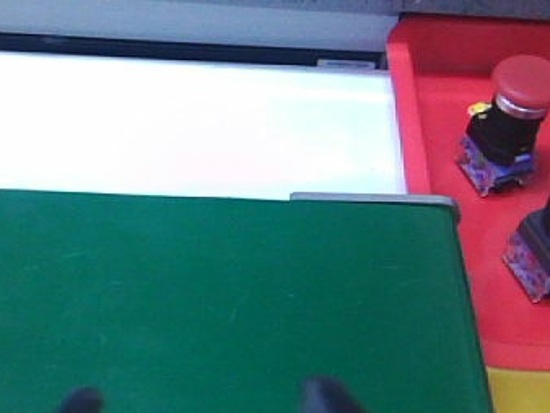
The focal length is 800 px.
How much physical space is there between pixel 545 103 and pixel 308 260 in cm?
16.1

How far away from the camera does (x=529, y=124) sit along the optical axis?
0.44 metres

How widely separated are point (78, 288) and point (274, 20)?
0.825 ft

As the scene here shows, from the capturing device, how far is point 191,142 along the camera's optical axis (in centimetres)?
49.3

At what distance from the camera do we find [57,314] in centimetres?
32.9

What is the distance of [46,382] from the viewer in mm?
309

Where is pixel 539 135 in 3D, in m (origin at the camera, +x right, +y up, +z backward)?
(0.163, 0.044, -0.522)

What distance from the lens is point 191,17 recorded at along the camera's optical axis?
1.722 ft

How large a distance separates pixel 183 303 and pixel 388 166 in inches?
7.94

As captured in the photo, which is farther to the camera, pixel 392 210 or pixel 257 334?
pixel 392 210

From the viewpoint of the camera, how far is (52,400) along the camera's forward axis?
30.5 centimetres

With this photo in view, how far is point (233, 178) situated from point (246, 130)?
40 millimetres

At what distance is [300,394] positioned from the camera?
0.32 meters

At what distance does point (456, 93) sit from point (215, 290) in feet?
0.88

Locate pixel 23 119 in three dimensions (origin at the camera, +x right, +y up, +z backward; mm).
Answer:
(-157, 55, -491)

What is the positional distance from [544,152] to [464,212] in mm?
77

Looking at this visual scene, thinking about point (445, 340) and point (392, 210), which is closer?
point (445, 340)

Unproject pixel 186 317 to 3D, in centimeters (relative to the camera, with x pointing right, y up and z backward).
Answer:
(-3.7, -4.7, -33.4)

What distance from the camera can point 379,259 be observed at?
1.193 ft

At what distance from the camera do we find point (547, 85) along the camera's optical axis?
434 mm

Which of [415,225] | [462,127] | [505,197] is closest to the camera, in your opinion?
[415,225]

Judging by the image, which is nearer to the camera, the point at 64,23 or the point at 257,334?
the point at 257,334

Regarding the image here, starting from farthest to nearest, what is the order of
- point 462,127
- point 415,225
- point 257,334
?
point 462,127 → point 415,225 → point 257,334
